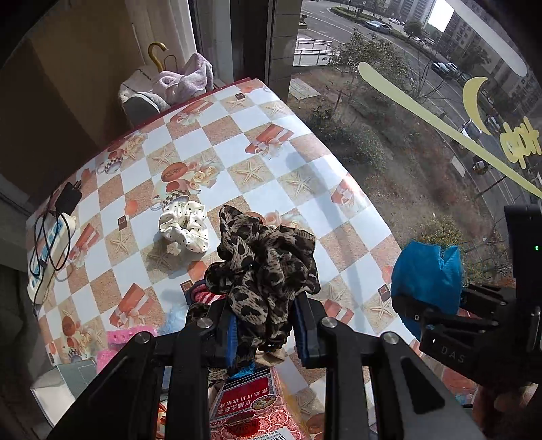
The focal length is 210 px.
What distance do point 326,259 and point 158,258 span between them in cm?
26.5

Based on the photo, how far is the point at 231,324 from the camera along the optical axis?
0.263ft

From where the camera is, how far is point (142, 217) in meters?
0.316

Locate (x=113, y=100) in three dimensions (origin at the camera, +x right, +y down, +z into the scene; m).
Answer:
(-0.603, -0.518, 0.532)

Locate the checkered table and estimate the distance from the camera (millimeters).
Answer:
(297, 176), 354 millimeters

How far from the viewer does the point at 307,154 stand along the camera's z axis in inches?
14.52

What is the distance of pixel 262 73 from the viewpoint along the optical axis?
0.528 meters

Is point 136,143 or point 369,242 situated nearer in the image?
point 369,242

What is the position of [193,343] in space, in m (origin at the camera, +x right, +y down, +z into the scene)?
(-0.027, 0.042, 0.066)

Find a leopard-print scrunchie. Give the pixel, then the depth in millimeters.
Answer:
[264,264], 89 millimeters

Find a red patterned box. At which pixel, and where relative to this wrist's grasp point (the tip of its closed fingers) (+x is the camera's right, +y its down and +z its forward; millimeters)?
(251,402), offset (-13, 120, 10)

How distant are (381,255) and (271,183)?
0.736 feet

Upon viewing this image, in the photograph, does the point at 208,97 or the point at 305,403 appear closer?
the point at 305,403

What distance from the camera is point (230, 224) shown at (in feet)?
0.345

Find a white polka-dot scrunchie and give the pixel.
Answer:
(185, 225)

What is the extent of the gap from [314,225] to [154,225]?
0.866 ft

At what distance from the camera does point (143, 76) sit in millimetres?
537

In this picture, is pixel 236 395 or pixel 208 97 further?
pixel 208 97

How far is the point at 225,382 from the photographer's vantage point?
0.725ft

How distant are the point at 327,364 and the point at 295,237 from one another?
59 mm

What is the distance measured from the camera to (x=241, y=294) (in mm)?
86
